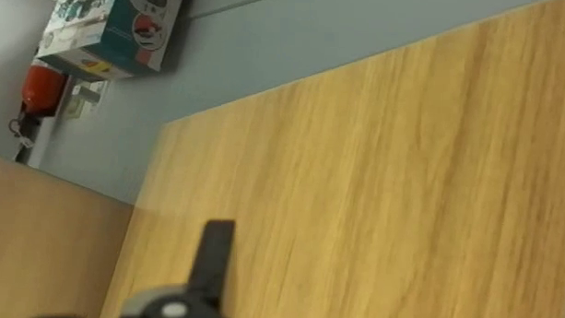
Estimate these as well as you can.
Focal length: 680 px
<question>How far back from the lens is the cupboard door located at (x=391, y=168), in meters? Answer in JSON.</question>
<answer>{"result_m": 0.328}</answer>
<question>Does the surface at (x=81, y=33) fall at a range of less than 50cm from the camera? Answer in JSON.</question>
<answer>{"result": false}</answer>
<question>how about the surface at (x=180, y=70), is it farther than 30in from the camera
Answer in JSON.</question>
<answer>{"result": true}</answer>
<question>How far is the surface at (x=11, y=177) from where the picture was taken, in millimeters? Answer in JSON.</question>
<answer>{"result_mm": 437}</answer>
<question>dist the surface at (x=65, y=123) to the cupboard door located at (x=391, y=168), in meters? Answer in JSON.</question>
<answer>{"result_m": 1.405}</answer>
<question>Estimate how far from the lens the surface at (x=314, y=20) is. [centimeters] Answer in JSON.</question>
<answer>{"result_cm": 104.6}</answer>
